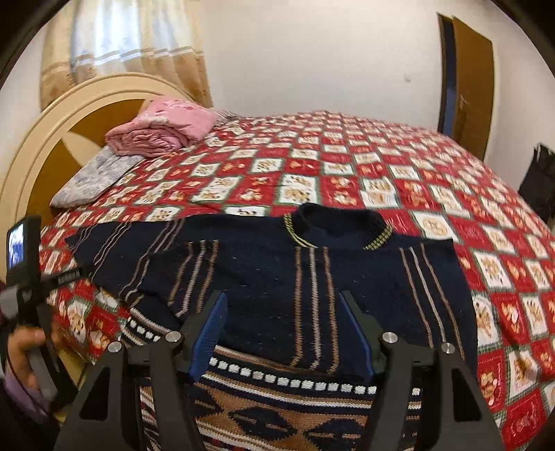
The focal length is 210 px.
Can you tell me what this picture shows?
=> A dark navy garment with patterned trim lies on a bed with a red and cream patchwork-style cover, with dark gripper fingers reaching in from the bottom and a folded pink cloth near the headboard.
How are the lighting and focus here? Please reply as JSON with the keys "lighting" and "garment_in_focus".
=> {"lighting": "bright", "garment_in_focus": true}
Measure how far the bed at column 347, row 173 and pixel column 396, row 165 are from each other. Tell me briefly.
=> Roughly 179 millimeters.
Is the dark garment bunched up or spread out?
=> It is spread out mostly flat, with one sleeve stretched to the left.
